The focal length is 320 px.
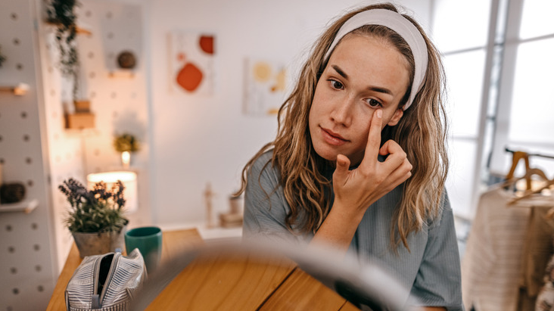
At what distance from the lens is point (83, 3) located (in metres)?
2.09

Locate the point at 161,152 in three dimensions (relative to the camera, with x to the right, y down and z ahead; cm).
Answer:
(-99, -3, 271)

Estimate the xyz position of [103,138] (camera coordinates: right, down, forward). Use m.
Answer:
(-1.25, -0.13, 2.27)

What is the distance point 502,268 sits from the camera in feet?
4.26

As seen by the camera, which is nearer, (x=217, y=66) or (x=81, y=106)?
(x=81, y=106)

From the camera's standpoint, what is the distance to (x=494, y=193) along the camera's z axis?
53.7 inches

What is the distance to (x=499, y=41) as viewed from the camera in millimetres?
2247

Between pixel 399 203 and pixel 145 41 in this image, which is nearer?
pixel 399 203

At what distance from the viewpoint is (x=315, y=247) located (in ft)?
0.68

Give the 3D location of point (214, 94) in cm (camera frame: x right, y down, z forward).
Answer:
(-55, -54, 278)

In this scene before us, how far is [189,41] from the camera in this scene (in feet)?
8.69

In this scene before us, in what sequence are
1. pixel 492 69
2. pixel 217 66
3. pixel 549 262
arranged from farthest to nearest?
pixel 217 66 → pixel 492 69 → pixel 549 262

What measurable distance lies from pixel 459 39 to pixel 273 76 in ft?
5.12

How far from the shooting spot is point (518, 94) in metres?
2.13

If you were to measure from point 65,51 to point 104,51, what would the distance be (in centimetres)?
40

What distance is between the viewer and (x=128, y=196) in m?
1.56

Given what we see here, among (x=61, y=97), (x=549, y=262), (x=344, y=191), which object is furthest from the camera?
(x=61, y=97)

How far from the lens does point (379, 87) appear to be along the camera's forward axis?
399 mm

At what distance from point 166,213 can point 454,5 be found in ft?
9.90

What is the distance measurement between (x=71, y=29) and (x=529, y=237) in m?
2.31

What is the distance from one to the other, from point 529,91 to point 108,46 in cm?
281

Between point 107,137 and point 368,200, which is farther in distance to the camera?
point 107,137

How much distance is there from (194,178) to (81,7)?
1498 mm
